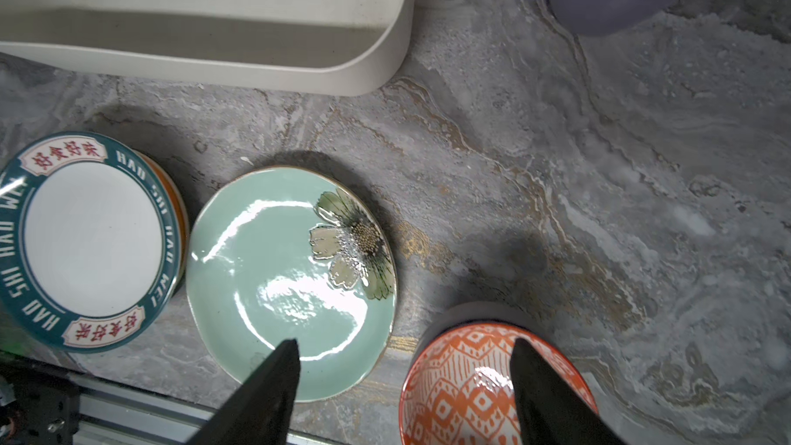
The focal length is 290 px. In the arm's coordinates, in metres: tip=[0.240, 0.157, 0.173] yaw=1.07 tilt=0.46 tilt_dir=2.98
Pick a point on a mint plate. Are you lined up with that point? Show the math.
Mint plate: pixel (290, 265)
Spot straight below the gripper: (431, 242)
Offset right in the image ≈ -0.133 m
Offset up in the image ≈ -0.024 m
Image right, in the arm's axes = (cos(yaw), sin(yaw)) = (cos(1.07), sin(1.07)) = (0.480, 0.877)
Image up, in the arm's axes = (-sin(yaw), cos(yaw)) = (-0.877, 0.480)
Move = offset right * image right + offset up * image up = -0.133 * (0.480, 0.877) + (-0.024) * (-0.877, 0.480) = (-0.043, -0.128) m
Target = tip + move = (0.240, 0.157) + (-0.043, -0.128) = (0.197, 0.029) m
Length of the move = sqrt((-0.043)^2 + (-0.128)^2) = 0.135 m
Lined up (within 0.02 m)? 0.135 >= 0.02, so no
